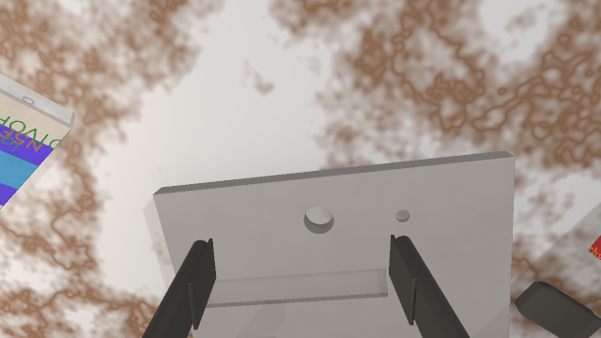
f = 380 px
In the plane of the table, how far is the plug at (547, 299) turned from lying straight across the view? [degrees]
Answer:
31
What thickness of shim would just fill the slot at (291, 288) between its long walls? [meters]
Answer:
0.02
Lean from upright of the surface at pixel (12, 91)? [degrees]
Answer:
0
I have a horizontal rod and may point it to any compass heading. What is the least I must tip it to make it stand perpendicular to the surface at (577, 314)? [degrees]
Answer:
89
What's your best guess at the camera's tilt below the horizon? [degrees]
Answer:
71
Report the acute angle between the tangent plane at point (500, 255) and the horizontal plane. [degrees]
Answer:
0
